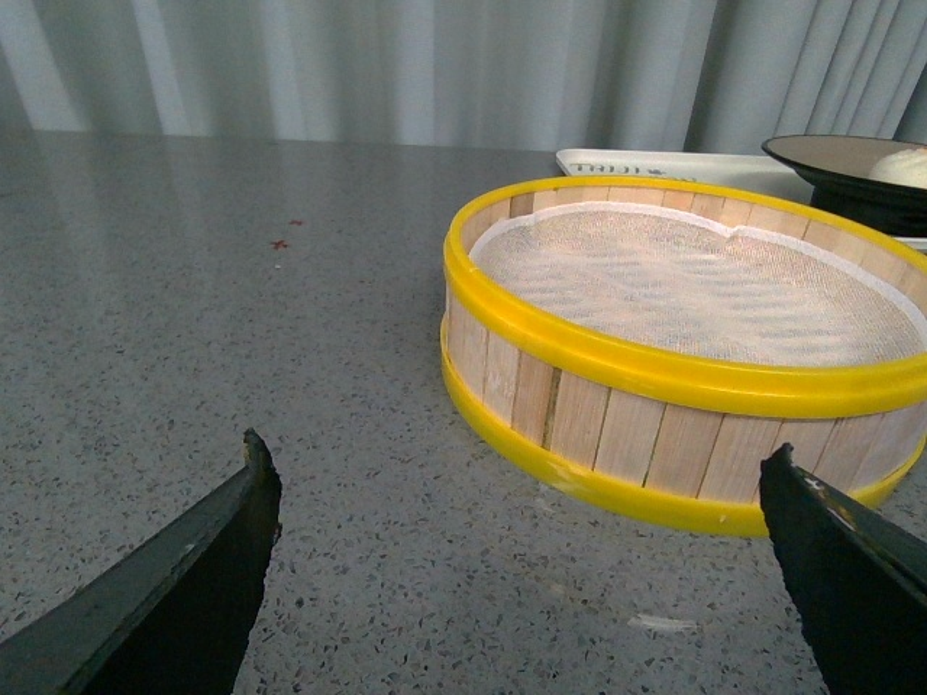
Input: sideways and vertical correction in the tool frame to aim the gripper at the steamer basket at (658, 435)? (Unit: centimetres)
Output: 5.4cm to the right; 4.6cm down
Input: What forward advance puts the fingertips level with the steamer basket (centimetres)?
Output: Approximately 7.1cm
